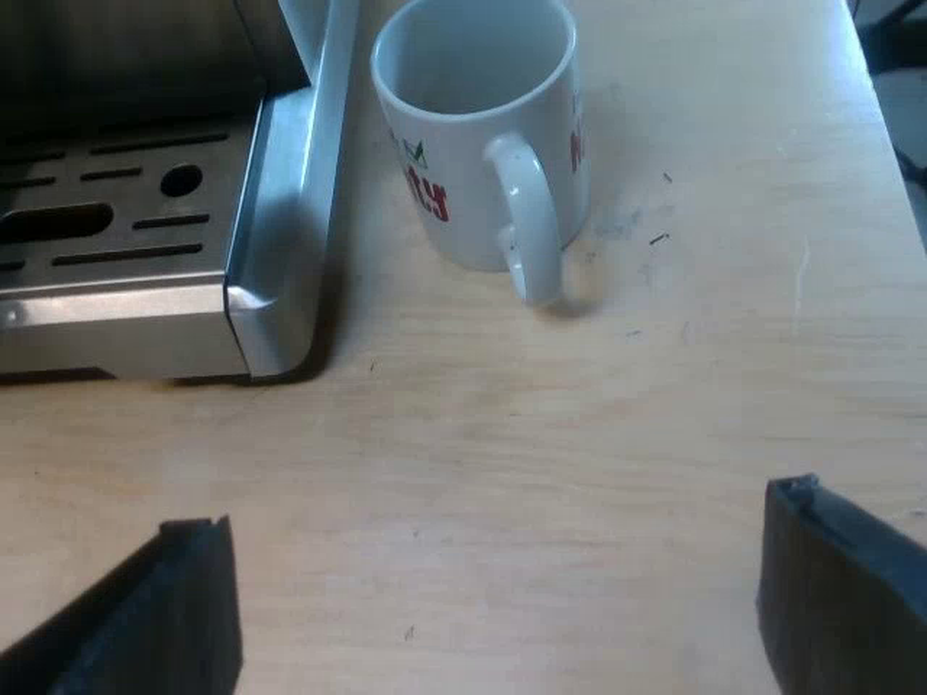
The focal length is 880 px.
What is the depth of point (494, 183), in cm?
35.7
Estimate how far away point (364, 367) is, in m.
0.39
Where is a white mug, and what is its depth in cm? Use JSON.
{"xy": [470, 138], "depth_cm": 33.7}
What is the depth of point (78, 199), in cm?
39.2
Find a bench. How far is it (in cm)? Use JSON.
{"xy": [610, 478], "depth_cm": 34.6}
